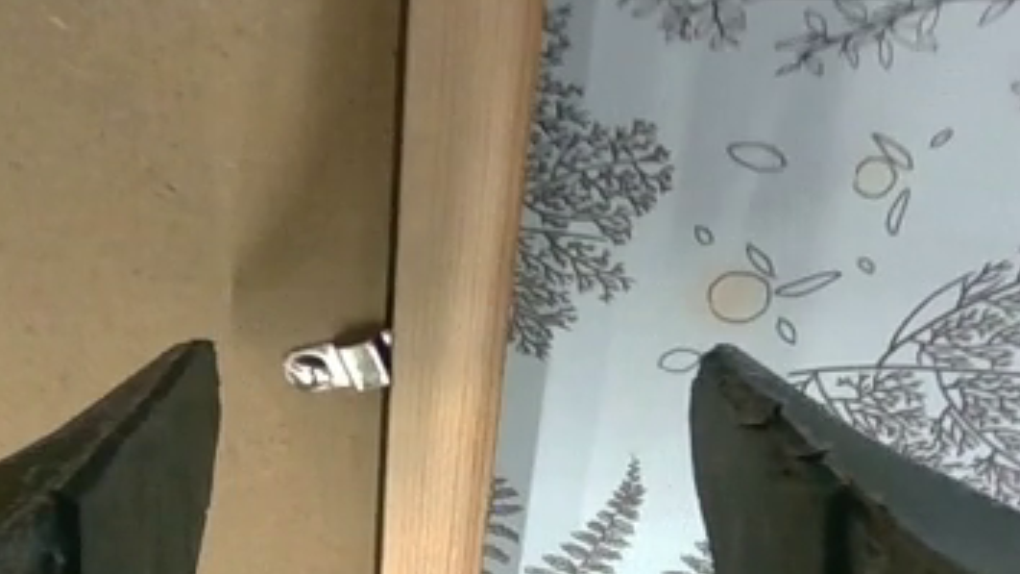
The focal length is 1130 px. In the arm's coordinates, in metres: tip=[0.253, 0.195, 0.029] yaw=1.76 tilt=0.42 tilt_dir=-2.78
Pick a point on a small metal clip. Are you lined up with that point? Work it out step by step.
Small metal clip: at (315, 367)
Spot straight below the gripper: (454, 354)
Error right in the image ≈ -0.021 m
Error up in the image ≈ -0.009 m
Image right, in the arm's axes = (cos(yaw), sin(yaw)) = (cos(1.76), sin(1.76)) = (-0.188, 0.982)
Image up, in the arm's axes = (-sin(yaw), cos(yaw)) = (-0.982, -0.188)
Move = error right * image right + error up * image up = -0.021 * (-0.188, 0.982) + (-0.009) * (-0.982, -0.188) = (0.013, -0.019) m
New position = tip + move = (0.253, 0.195) + (0.013, -0.019) = (0.266, 0.176) m
Length of the move = sqrt(0.013^2 + (-0.019)^2) = 0.023 m
Lined up (within 0.02 m)? 0.023 >= 0.02, so no
